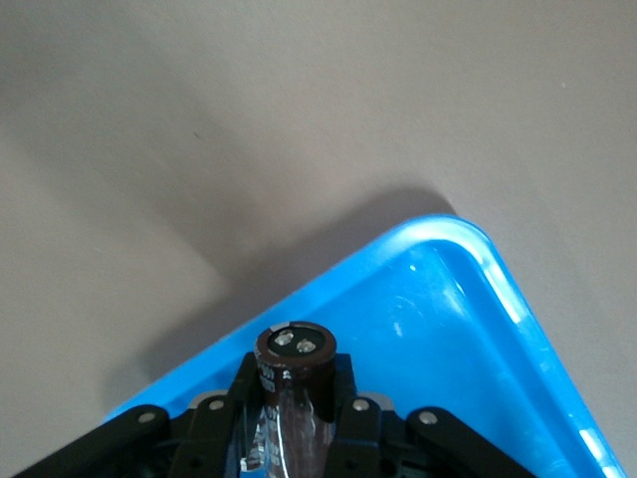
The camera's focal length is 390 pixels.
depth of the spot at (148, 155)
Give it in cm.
It's roughly 20.6 cm from the lens.

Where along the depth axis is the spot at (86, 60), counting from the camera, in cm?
Roughly 19.1 cm.

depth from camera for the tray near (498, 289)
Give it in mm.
Its depth is about 200 mm.

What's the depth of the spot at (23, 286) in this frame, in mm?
Maybe 228 mm.

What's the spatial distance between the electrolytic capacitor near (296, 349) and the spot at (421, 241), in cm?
roughly 8.7 cm

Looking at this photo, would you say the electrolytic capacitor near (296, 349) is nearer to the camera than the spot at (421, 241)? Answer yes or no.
yes

